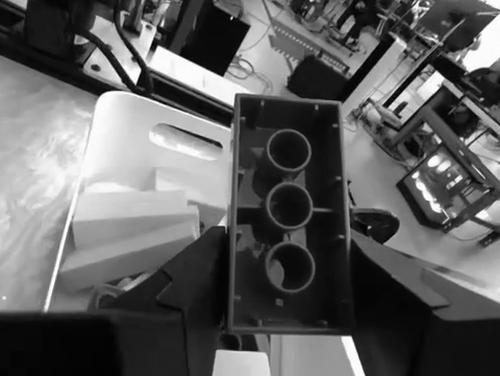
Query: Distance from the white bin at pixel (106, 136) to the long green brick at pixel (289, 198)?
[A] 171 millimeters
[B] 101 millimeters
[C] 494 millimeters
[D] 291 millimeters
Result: [A] 171 millimeters
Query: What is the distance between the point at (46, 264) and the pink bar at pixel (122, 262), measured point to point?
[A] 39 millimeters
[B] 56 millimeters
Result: [B] 56 millimeters
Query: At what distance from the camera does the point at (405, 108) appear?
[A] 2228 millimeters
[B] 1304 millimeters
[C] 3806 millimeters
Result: [C] 3806 millimeters
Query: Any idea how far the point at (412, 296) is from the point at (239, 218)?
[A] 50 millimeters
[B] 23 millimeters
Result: [A] 50 millimeters
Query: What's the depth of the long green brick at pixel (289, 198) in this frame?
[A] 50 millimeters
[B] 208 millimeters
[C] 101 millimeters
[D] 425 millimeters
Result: [C] 101 millimeters
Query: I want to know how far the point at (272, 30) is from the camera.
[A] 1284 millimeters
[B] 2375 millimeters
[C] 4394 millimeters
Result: [C] 4394 millimeters
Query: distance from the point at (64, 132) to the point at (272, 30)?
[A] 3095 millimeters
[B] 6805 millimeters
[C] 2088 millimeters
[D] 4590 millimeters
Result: [D] 4590 millimeters
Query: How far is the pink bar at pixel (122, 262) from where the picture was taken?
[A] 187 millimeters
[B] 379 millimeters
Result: [A] 187 millimeters
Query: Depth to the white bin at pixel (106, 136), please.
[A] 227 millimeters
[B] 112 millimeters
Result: [A] 227 millimeters
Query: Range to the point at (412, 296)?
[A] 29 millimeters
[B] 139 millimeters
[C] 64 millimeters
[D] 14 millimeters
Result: [C] 64 millimeters
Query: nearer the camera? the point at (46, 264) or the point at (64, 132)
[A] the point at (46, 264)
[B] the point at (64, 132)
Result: [A] the point at (46, 264)
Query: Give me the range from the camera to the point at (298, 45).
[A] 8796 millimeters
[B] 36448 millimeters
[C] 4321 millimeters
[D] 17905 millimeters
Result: [C] 4321 millimeters
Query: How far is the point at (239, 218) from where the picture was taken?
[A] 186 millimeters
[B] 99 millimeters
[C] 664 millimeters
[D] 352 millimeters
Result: [B] 99 millimeters
